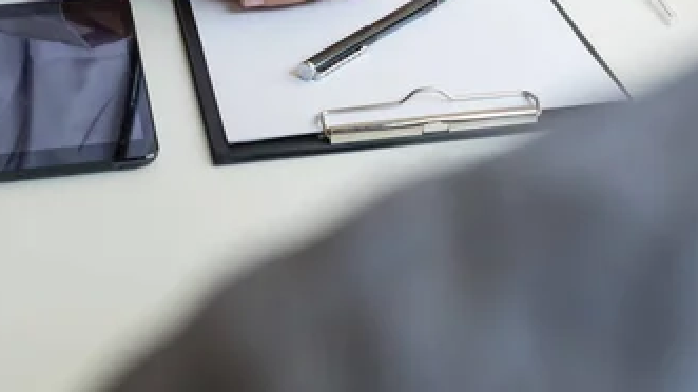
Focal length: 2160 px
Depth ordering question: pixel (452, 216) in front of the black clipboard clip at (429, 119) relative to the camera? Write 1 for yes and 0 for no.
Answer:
1
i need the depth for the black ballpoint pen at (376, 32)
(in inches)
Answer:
From where the picture was taken, the black ballpoint pen at (376, 32) is about 48.4 inches away.
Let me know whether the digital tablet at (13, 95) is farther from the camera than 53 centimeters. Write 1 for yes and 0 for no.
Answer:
1
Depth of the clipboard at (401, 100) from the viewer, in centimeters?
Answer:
The clipboard at (401, 100) appears at a camera distance of 117.2 centimeters.
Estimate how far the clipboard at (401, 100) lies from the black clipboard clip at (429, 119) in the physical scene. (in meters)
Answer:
As the crow flies, the black clipboard clip at (429, 119) to the clipboard at (401, 100) is 0.026 meters.
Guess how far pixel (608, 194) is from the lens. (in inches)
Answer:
Pixel (608, 194) is at a depth of 22.4 inches.
